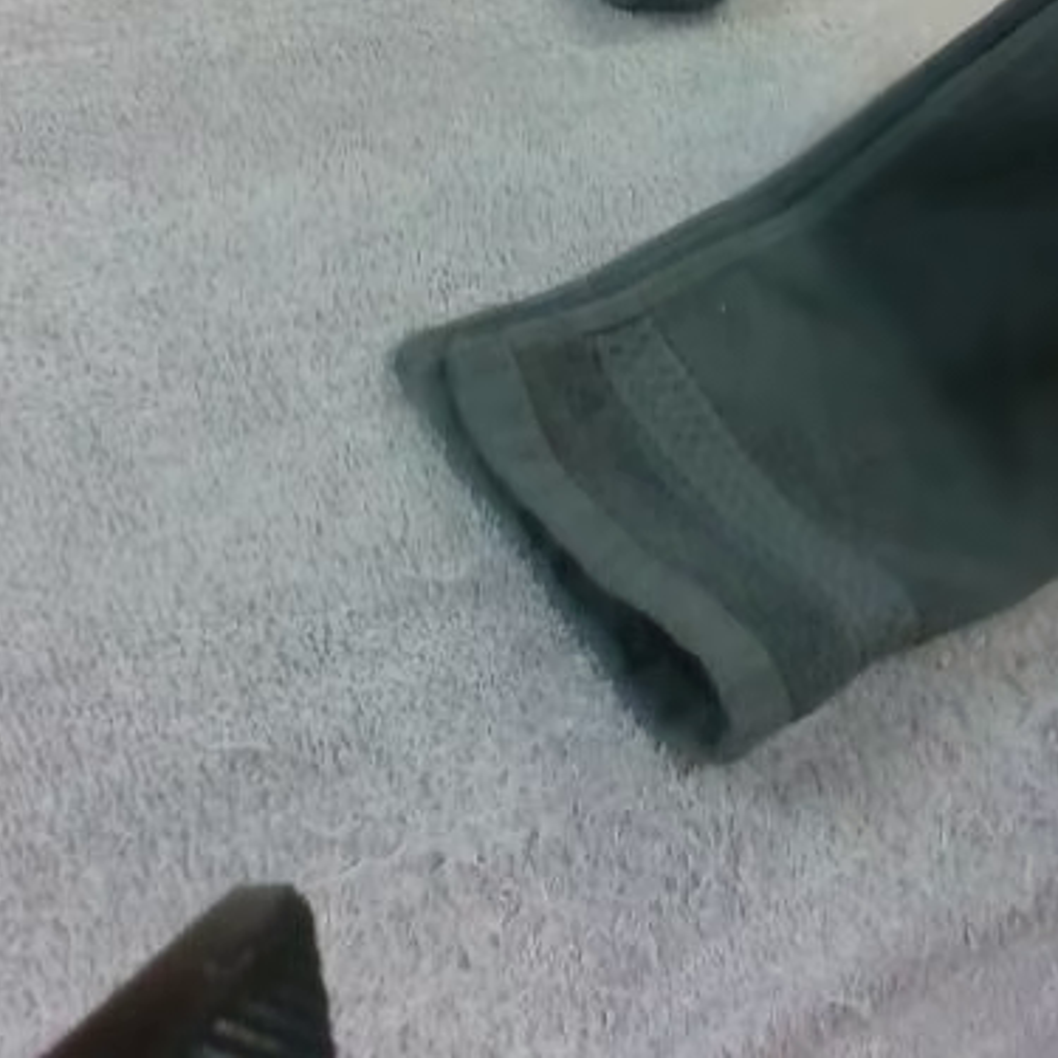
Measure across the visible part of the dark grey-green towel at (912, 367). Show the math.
Actual span: about 13.4 cm
Endpoints: (791, 163), (1041, 583)
Apparent span = sqrt((1041 - 791)^2 + (583 - 163)^2) = 489 px
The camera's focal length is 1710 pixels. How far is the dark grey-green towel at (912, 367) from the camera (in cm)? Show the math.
Depth = focal length * actual span / apparent span = 1710 * 13.4 / 489 = 46.9 cm
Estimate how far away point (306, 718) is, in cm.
34.3
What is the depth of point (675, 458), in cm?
41.3
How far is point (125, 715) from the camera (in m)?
0.329
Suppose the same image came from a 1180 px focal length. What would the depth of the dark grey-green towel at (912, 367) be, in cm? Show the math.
Depth = focal length * actual span / apparent span = 1180 * 13.4 / 489 = 32.3 cm
